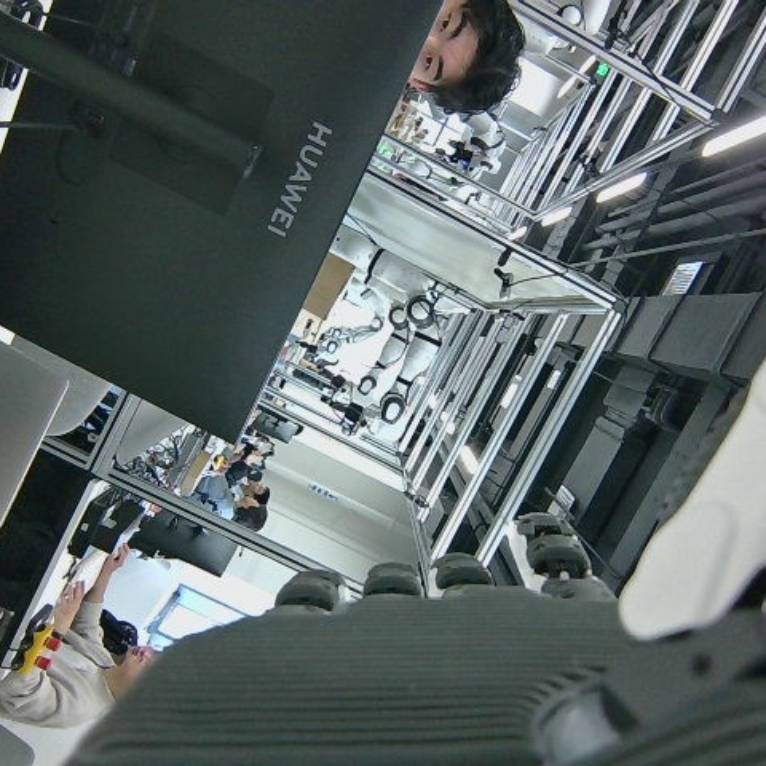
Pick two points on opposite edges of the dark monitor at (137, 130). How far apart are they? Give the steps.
Actual span ≈ 31.6 cm
Edge pixels: (28, 80), (339, 224)
Span in pixels = √((339 − 28)² + (224 − 80)²) = 343 px
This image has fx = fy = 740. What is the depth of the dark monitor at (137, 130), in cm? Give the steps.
Depth = focal length × actual span ÷ span in pixels = 740 × 31.6 ÷ 343 = 68.2 cm
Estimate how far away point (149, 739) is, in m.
0.134
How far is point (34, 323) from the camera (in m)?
0.739
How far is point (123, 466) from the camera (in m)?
2.336
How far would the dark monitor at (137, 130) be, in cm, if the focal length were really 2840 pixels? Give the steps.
Depth = focal length × actual span ÷ span in pixels = 2840 × 31.6 ÷ 343 = 261.6 cm
